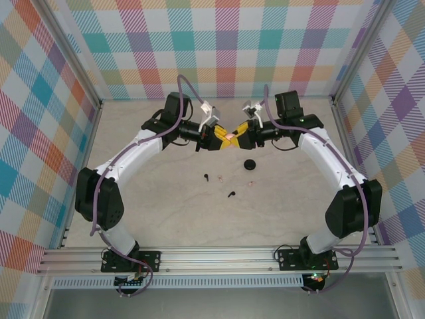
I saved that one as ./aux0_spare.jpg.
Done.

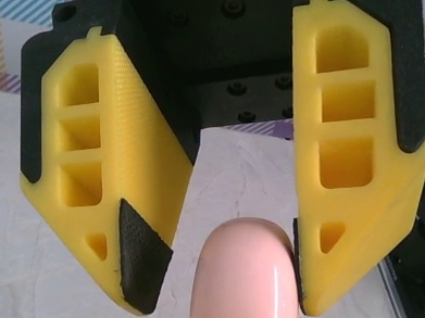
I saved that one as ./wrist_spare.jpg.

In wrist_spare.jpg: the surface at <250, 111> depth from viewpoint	6.1 inches
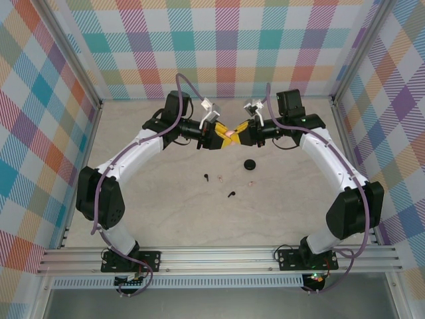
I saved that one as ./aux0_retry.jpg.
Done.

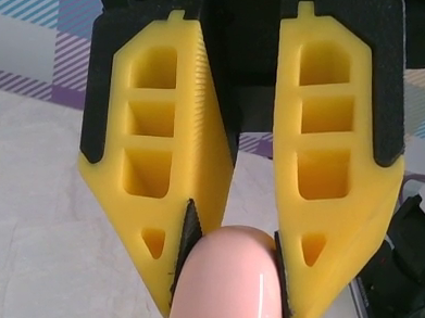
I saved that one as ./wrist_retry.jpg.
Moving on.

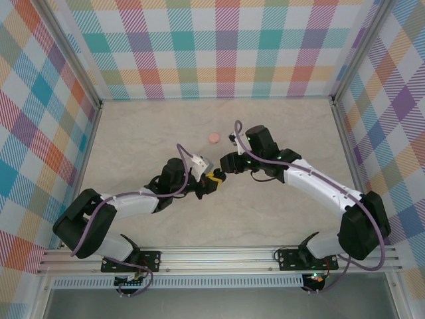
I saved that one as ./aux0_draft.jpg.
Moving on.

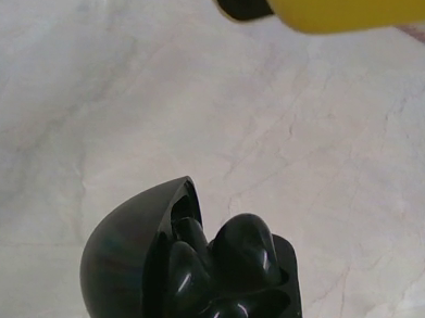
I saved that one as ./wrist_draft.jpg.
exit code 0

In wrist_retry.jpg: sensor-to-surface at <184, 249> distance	3.3 inches
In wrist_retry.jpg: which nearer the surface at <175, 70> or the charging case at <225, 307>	the charging case at <225, 307>
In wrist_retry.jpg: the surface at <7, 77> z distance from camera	27.2 inches
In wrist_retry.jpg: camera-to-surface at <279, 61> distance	3.5 inches
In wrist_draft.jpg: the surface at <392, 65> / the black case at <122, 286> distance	18.8 inches
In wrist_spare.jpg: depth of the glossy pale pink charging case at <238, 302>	2.7 inches
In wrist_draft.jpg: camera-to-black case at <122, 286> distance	2.4 inches
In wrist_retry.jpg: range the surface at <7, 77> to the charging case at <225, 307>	28.2 inches
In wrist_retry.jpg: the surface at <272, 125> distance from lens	6.0 inches
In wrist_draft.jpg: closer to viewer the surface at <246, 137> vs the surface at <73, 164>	the surface at <73, 164>
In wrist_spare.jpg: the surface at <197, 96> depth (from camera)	5.9 inches
